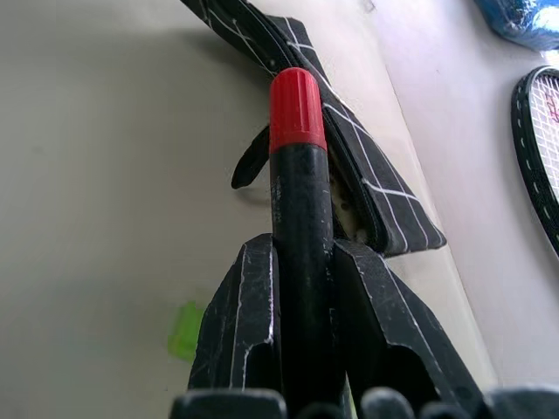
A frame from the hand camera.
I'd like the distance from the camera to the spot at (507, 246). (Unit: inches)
11.2 in
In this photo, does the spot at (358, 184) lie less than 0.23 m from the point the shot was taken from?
yes
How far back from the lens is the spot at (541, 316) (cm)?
26.6 cm
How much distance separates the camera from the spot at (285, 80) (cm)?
11.0 cm
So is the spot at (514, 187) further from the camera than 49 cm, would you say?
no
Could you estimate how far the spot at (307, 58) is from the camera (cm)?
16.4 cm
